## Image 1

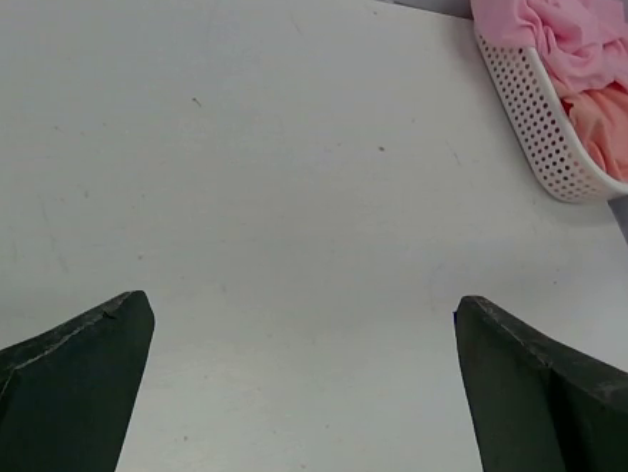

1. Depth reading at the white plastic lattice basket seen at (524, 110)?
about 71.4 cm
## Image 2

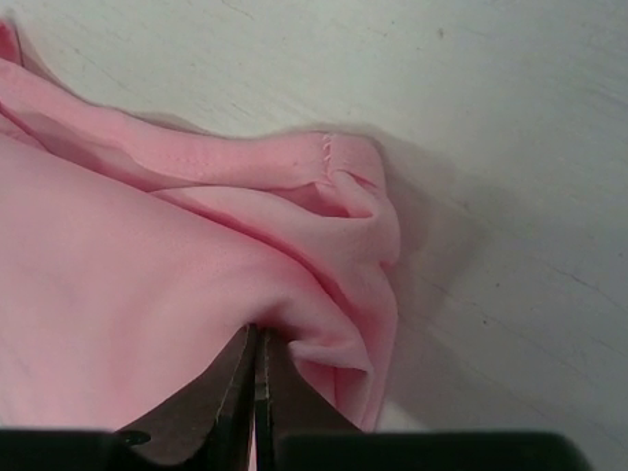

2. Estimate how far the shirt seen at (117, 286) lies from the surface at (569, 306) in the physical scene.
about 13.8 cm
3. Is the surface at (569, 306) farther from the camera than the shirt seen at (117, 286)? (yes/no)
no
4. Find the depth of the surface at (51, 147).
about 21.0 cm
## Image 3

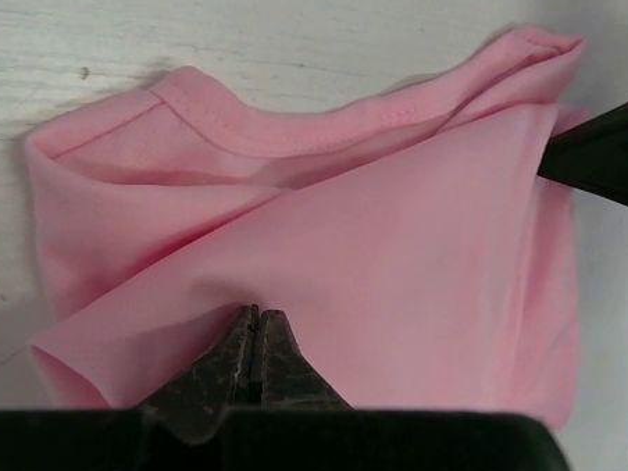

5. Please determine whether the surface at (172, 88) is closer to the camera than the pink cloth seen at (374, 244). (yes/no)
yes
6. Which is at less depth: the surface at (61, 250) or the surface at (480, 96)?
the surface at (61, 250)
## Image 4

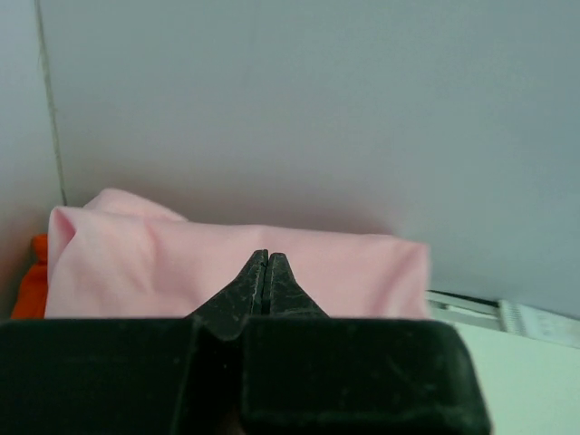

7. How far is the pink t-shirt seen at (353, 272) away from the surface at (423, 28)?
about 15.2 cm
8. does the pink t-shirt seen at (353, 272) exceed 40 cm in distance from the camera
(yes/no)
no
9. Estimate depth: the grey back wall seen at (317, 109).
about 21.1 cm
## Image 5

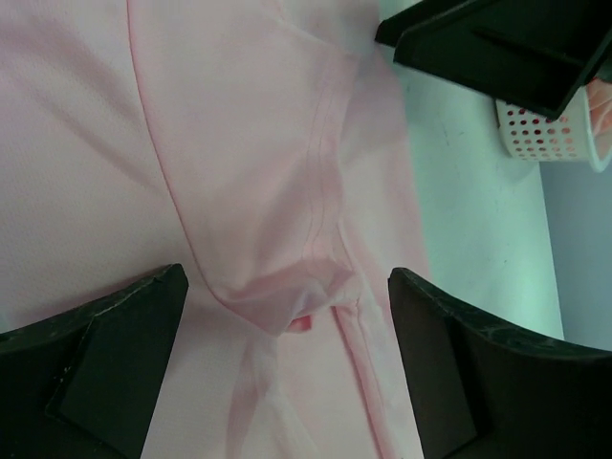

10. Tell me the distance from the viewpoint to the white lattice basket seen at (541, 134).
about 38.8 cm
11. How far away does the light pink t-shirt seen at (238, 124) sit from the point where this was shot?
about 18.2 cm
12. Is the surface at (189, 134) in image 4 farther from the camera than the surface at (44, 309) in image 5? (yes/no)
yes
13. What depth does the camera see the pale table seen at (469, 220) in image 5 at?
about 36.8 cm
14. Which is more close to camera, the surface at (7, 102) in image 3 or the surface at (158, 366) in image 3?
the surface at (7, 102) in image 3
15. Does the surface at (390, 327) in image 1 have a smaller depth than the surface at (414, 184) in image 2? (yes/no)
no
